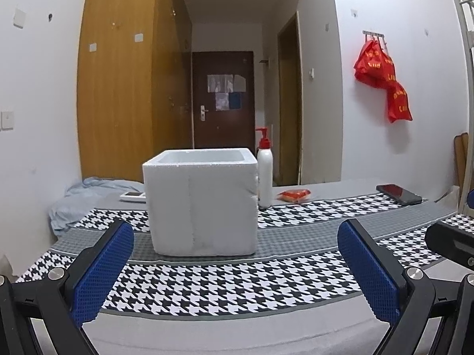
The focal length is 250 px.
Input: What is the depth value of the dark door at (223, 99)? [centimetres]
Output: ~406.9 centimetres
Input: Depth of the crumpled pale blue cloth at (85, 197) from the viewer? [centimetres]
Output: ~129.7 centimetres
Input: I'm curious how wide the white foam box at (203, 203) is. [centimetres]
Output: ~17.6 centimetres
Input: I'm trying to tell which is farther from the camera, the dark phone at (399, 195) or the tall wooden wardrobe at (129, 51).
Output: The tall wooden wardrobe
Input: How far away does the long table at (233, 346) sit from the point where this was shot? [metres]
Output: ~0.197 metres
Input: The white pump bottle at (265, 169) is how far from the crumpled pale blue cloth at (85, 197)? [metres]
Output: ~1.241 metres
